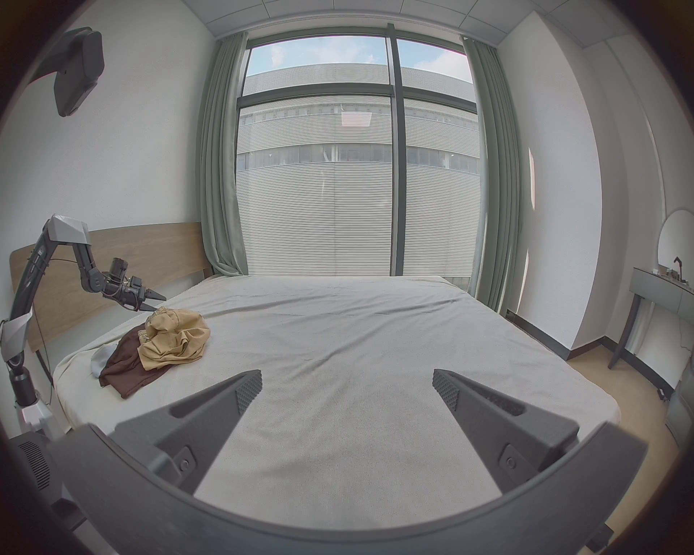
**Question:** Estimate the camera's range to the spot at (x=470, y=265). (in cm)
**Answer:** roughly 148.0 cm

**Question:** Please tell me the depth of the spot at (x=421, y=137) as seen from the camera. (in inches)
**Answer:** roughly 49.5 in

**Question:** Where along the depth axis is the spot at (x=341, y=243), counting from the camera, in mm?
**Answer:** roughly 1568 mm

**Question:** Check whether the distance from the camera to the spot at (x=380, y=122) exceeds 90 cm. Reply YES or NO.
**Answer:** YES

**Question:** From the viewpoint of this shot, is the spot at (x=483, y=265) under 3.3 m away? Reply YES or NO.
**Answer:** YES

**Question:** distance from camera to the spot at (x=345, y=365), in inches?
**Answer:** roughly 20.0 in

